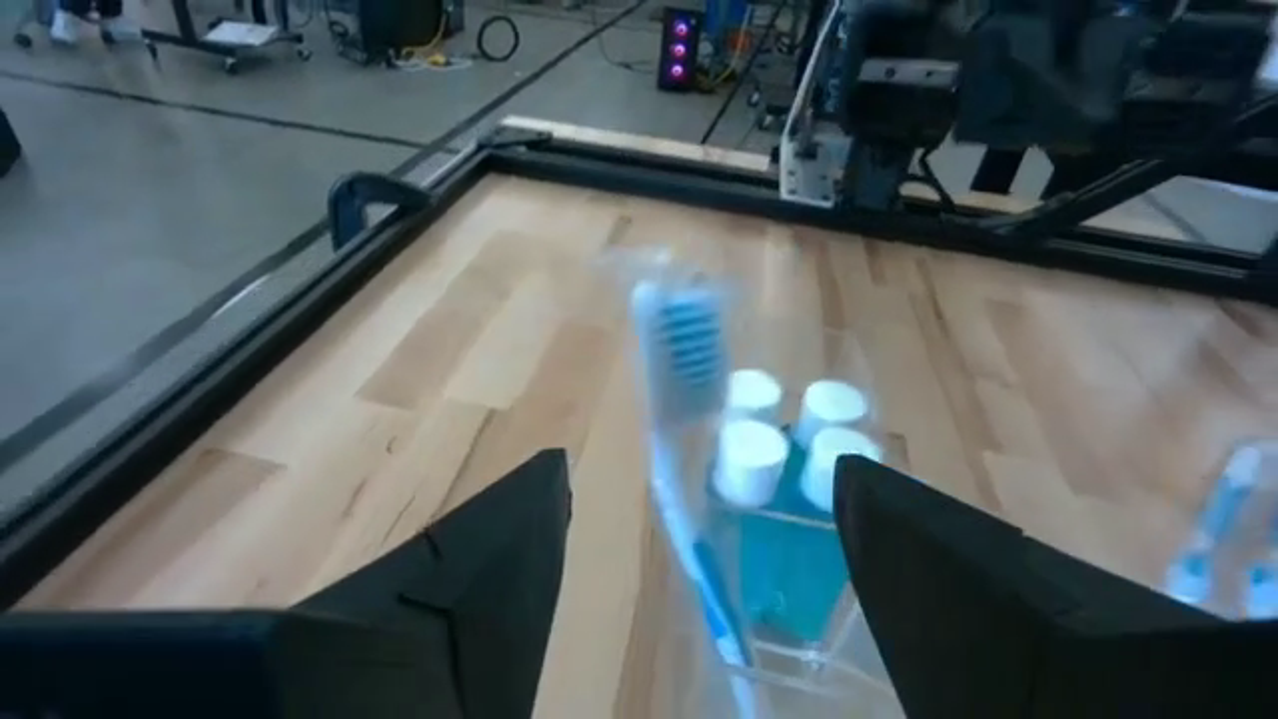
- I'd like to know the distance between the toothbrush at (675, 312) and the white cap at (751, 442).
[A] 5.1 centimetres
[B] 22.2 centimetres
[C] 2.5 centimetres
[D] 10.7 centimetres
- [D]
